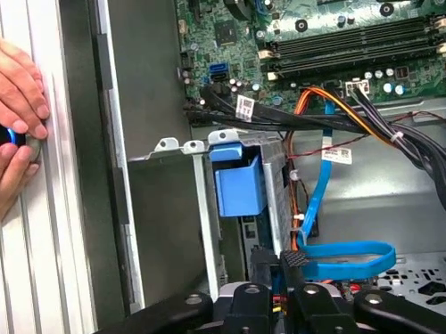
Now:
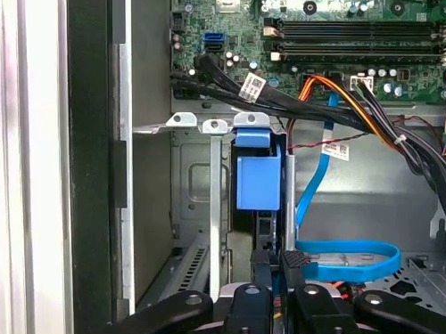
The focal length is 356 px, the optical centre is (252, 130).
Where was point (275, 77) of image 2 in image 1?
[278, 94]
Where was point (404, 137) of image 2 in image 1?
[401, 134]
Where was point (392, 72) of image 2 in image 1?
[389, 72]
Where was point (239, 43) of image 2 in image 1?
[242, 69]
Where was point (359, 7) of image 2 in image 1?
[348, 16]
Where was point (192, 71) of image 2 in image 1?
[202, 101]
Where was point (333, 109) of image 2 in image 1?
[328, 117]
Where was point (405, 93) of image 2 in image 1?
[408, 90]
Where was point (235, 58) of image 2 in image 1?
[238, 83]
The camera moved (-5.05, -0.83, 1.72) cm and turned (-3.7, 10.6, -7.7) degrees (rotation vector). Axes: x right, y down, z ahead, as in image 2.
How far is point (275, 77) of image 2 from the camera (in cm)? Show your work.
Match in image 1: (278, 94)
Lens distortion: small
Corrected for the turn = (278, 94) rotated by (3.7, -10.6, 7.7) degrees = (218, 70)
Disparity in x = 218 - 275 = -57 px
Pixels from centre = 218 - 252 = -34 px
Depth = (focal length * move right - pixels from centre * move ahead) / disparity = (356 * (-5.05) - (-34) * 1.72) / (-57) = (-1797.8 - (-58.48)) / (-57) = -1739.32 / (-57) = 30.5 cm
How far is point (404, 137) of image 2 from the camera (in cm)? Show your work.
Match in image 1: (401, 134)
Lens distortion: small
Corrected for the turn = (401, 134) rotated by (3.7, -10.6, 7.7) degrees = (328, 126)
Disparity in x = 328 - 404 = -76 px
Pixels from centre = 328 - 252 = 76 px
Depth = (focal length * move right - pixels from centre * move ahead) / disparity = (356 * (-5.05) - 76 * 1.72) / (-76) = (-1797.8 - 130.72) / (-76) = -1928.52 / (-76) = 25.4 cm
